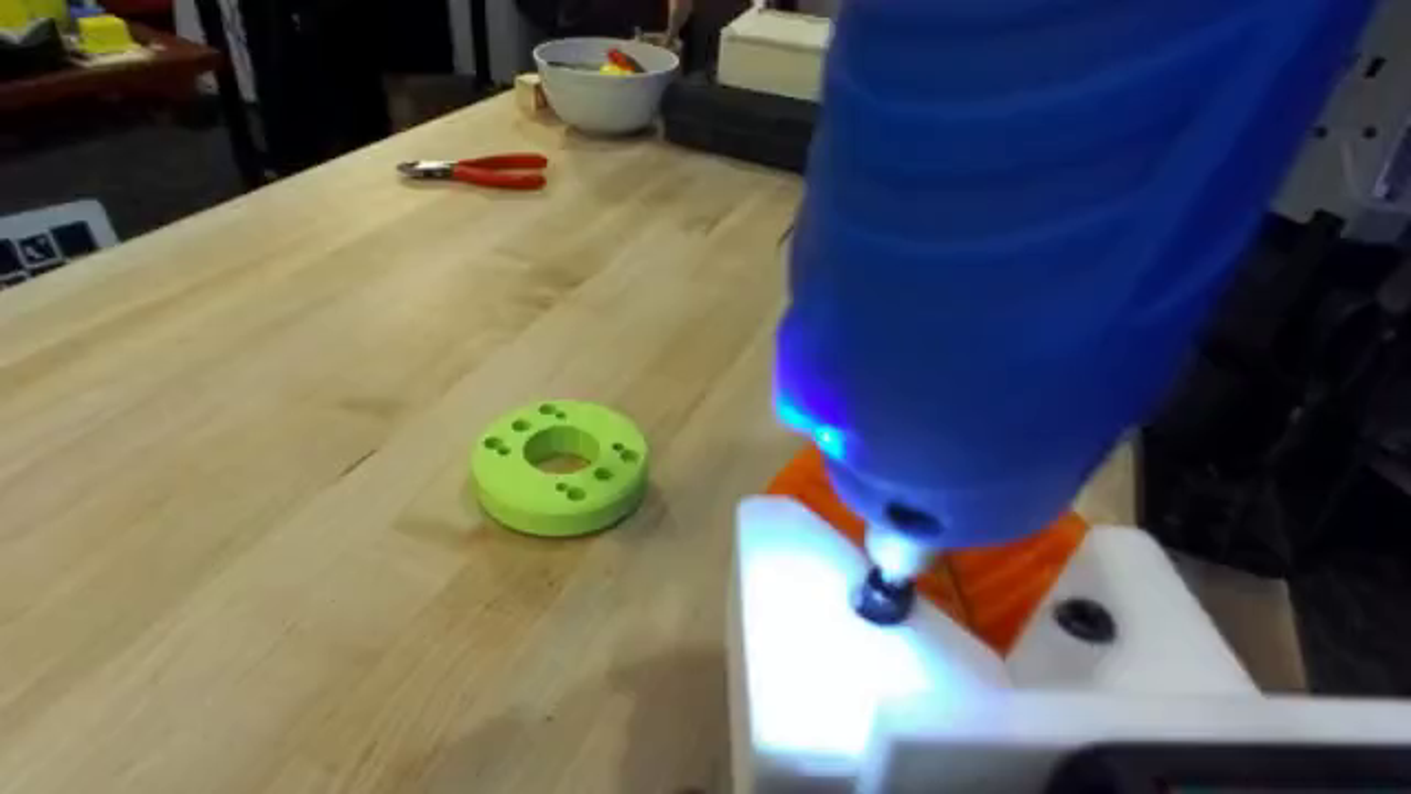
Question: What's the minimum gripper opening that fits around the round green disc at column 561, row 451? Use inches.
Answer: About 3.3 inches, judging by the image.

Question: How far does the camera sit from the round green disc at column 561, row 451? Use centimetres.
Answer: 41.9 centimetres from the camera.

